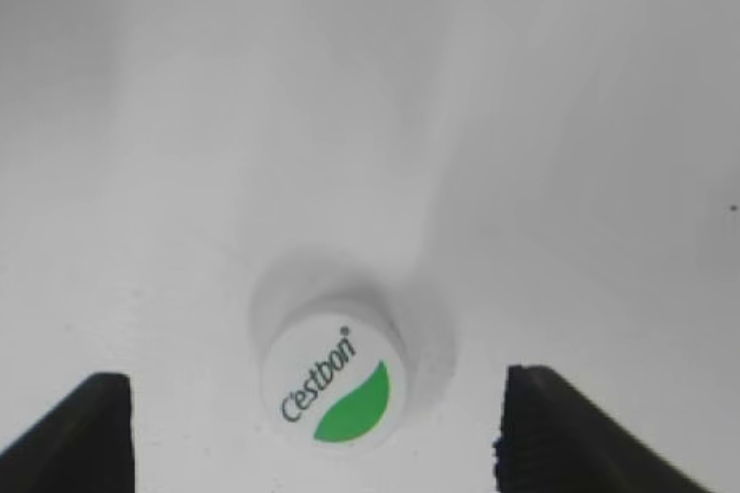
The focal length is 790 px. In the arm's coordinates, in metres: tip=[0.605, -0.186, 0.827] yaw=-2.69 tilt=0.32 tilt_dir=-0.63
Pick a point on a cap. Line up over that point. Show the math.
Cap: pixel (336, 376)
Where the gripper would land: (341, 372)
Error right in the image ≈ -0.001 m
Error up in the image ≈ 0.000 m
Image right, in the arm's axes = (cos(yaw), sin(yaw)) = (cos(-2.69), sin(-2.69)) = (-0.900, -0.436)
Image up, in the arm's axes = (-sin(yaw), cos(yaw)) = (0.436, -0.900)
Move = error right * image right + error up * image up = -0.001 * (-0.900, -0.436) + 0.000 * (0.436, -0.900) = (0.001, 0.000) m
Goal = tip + move = (0.605, -0.186) + (0.001, 0.000) = (0.606, -0.186) m
Distance to move = sqrt(0.001^2 + 0.000^2) = 0.001 m
Already lined up (within 0.02 m)? 0.001 < 0.02, so yes
